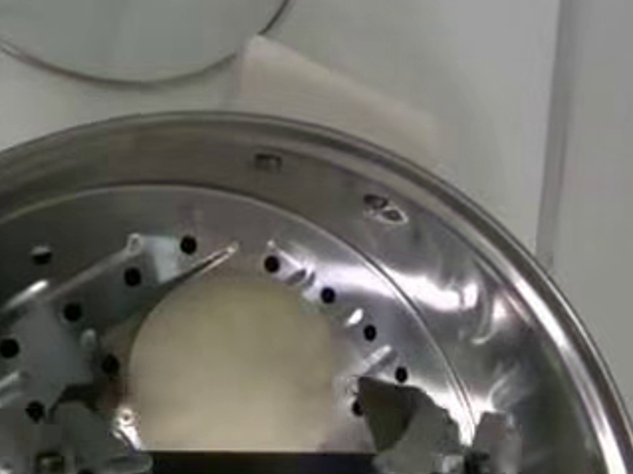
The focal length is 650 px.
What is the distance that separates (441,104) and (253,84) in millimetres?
152

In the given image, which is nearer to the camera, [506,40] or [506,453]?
[506,453]

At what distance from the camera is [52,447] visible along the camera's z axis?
148 millimetres

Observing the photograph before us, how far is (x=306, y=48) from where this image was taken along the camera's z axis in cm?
44.8

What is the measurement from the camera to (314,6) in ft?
1.489

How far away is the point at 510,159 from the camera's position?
0.526m

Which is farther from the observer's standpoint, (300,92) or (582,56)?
(582,56)

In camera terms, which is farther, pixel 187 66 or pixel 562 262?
pixel 562 262

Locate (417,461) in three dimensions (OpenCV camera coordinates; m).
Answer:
(0.024, 0.055, 0.165)

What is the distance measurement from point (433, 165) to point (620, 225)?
13.1cm

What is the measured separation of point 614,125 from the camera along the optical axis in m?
0.512

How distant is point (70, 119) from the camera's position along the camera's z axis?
362mm

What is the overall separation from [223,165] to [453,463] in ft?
0.430

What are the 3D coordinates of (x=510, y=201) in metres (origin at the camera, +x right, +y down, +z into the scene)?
(0.143, -0.027, 0.521)

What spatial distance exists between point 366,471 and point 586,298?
372 millimetres

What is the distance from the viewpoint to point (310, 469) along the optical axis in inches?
6.40

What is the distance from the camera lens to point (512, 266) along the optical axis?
0.255 m
